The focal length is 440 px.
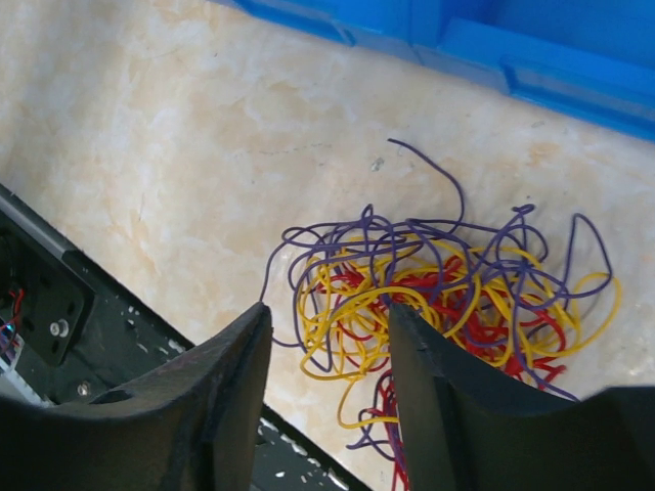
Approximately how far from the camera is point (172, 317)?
315 millimetres

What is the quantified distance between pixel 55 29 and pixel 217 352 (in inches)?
15.03

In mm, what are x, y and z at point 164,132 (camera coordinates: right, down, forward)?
(-115, -80, 316)

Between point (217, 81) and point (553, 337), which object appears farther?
point (217, 81)

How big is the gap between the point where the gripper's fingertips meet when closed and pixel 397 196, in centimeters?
11.6

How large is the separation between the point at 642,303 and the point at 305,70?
22.1 centimetres

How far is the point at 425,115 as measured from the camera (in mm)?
241

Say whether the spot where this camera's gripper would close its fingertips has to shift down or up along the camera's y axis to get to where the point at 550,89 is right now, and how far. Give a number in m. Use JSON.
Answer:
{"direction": "up", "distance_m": 0.087}

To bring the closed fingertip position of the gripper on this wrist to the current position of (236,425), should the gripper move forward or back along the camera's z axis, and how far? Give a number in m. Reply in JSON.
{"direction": "back", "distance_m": 0.052}

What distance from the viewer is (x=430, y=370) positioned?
0.09 metres

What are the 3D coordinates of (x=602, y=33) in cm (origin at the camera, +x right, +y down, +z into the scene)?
(13.0, -10.1, 20.4)

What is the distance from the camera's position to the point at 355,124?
25.8cm

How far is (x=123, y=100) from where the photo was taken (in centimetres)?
33.2

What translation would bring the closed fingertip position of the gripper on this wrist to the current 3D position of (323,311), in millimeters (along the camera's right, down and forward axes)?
(-3, 18, 114)

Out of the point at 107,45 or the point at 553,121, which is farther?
the point at 107,45

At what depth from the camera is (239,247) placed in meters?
0.29

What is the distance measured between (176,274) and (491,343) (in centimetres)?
21.3

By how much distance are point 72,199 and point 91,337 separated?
109mm

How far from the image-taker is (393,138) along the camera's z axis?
0.814 feet

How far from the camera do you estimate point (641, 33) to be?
0.648ft

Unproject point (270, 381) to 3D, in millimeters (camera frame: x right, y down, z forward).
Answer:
(-36, 86, 282)

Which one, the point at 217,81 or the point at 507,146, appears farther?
the point at 217,81

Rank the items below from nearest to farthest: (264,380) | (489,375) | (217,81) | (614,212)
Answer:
(489,375) < (264,380) < (614,212) < (217,81)

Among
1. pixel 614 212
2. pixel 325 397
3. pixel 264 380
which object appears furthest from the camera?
pixel 325 397

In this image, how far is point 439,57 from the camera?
0.19 metres

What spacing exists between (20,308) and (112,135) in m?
0.16

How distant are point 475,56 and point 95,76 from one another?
0.29 m
